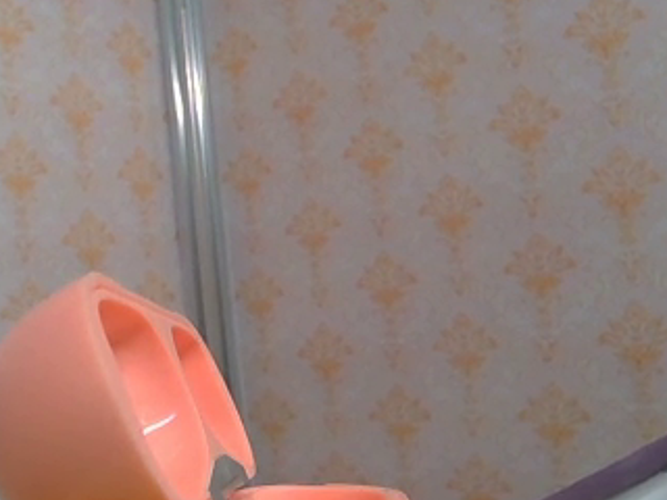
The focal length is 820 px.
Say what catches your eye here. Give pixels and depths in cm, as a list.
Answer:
- lid (92, 413): 6.0 cm

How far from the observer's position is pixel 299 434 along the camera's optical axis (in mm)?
797

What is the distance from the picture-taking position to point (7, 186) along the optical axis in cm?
66.1

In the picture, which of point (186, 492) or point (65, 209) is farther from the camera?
point (65, 209)

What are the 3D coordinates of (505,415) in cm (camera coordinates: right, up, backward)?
(14.4, -14.0, -69.1)

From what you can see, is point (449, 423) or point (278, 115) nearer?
point (449, 423)

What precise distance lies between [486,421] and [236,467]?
2.088 feet

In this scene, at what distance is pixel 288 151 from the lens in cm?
79.6

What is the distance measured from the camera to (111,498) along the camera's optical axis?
62 mm

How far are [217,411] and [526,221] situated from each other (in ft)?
1.987

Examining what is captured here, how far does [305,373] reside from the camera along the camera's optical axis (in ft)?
2.602

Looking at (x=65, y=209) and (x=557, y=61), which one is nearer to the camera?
(x=557, y=61)

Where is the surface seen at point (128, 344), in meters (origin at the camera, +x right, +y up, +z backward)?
(-0.021, -0.010, -0.082)

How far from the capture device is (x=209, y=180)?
83.1 cm

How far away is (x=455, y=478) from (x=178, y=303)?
1.043 ft

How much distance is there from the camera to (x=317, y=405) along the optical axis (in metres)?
0.785

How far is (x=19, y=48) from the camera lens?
0.686m

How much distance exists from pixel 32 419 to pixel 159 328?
2.7 cm
